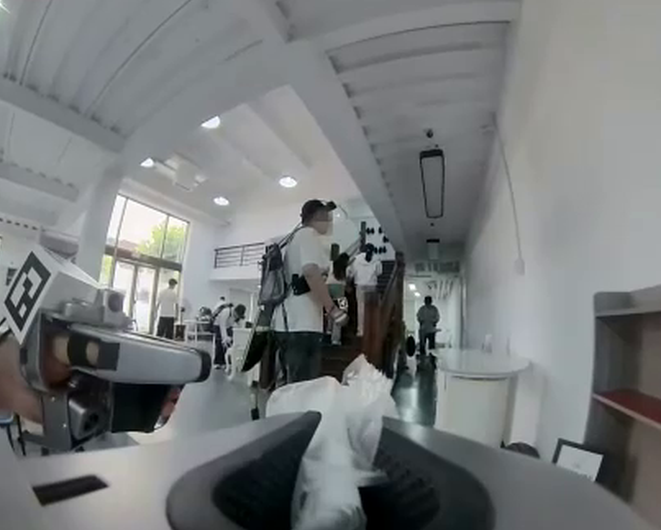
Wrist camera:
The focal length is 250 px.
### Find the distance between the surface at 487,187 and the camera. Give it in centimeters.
Approx. 219.0 cm

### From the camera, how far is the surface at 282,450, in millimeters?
Approx. 75 mm

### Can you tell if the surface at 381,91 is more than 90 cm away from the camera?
Yes

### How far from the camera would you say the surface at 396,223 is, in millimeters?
Approx. 3462 mm

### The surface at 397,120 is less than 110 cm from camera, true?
No

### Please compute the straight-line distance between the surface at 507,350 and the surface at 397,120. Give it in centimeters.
Approx. 205.4 cm

